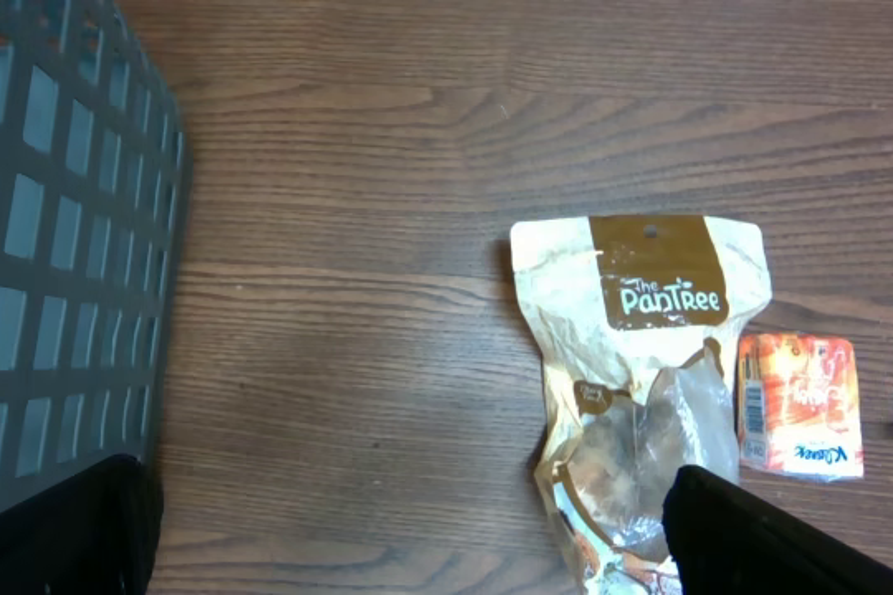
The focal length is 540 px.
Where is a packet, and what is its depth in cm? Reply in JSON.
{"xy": [799, 407], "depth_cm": 28.9}
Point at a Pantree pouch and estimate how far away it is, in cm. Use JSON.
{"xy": [642, 288], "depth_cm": 28.1}
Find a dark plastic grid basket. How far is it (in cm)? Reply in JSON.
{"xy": [35, 162], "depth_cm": 17.6}
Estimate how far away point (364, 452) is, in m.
0.320
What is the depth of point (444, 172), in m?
0.340
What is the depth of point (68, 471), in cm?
21.6
